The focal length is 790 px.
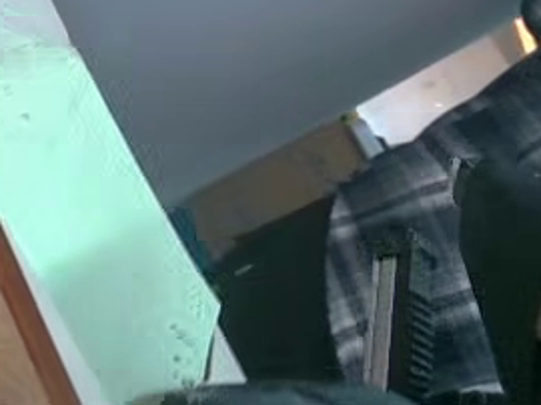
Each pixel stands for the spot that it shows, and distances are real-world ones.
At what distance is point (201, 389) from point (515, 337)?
0.048m

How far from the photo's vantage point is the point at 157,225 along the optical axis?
15.0cm

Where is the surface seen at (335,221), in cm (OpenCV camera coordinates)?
(5.7, 1.7, 74.8)

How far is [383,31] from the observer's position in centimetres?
81.0

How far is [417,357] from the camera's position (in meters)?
0.208

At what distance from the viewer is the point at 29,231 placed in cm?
12.0

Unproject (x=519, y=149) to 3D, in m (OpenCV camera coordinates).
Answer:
(0.199, -0.045, 0.679)

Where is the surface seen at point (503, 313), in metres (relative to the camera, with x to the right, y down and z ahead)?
(0.026, 0.013, 0.098)

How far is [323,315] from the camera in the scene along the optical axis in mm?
712

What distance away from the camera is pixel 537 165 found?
0.665 metres

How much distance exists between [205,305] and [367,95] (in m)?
0.732

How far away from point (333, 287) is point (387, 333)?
0.505 meters

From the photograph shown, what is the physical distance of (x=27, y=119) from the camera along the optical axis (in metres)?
0.126

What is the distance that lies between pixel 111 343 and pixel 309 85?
0.733 m

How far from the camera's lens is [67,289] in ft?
0.400

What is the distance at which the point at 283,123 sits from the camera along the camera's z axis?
2.826ft

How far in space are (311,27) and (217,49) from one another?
9.7 cm
